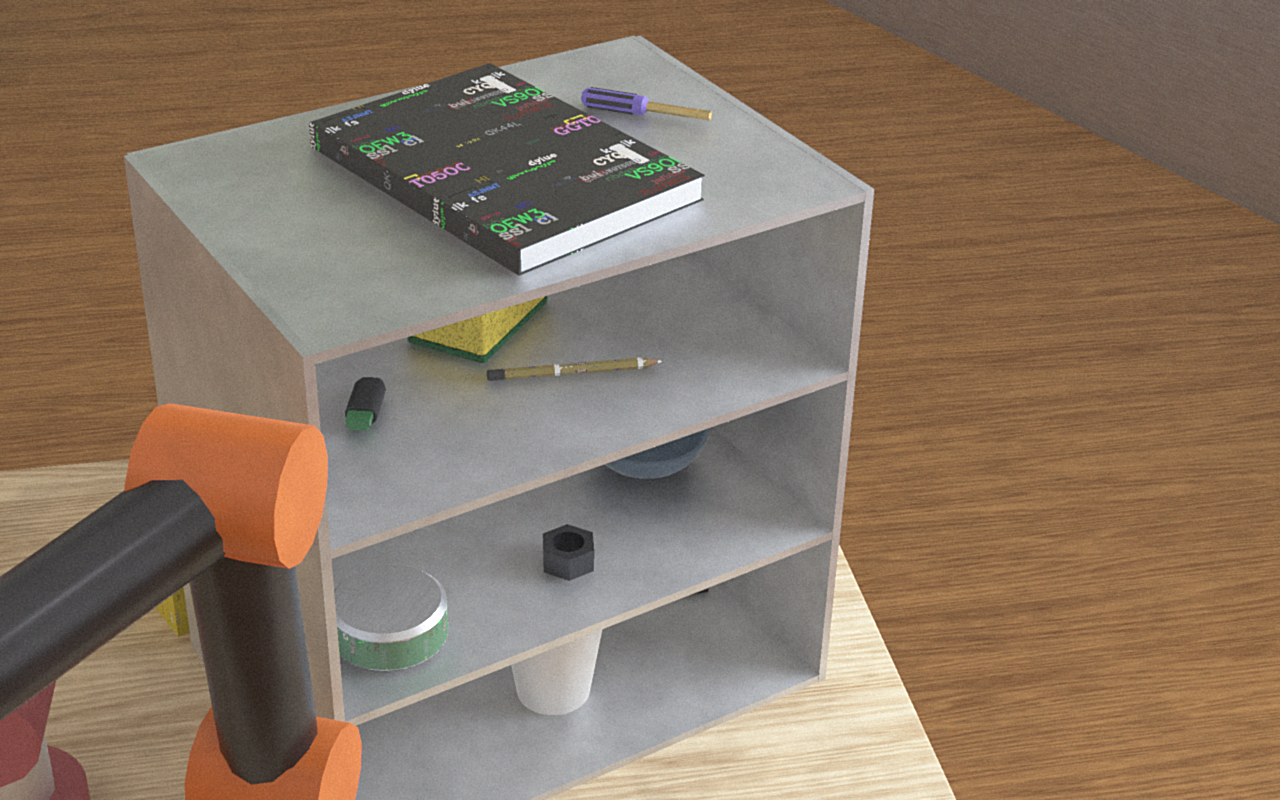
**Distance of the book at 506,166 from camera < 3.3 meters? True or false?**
True.

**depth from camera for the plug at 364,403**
1.38 meters.

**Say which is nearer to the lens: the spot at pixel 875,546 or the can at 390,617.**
The can at 390,617.

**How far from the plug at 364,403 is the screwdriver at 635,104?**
0.30 meters.

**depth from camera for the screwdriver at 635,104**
1.45 meters.

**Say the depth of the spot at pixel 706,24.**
4.61 meters.

